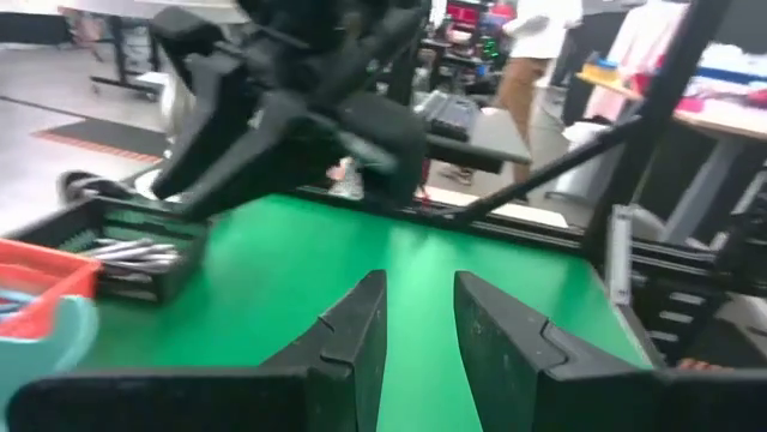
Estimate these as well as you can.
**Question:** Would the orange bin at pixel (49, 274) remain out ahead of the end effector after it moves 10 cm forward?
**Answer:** Yes.

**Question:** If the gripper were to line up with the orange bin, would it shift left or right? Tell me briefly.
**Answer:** Hmm, left.

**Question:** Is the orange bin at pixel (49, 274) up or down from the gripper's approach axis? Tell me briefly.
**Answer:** The gripper should go down.

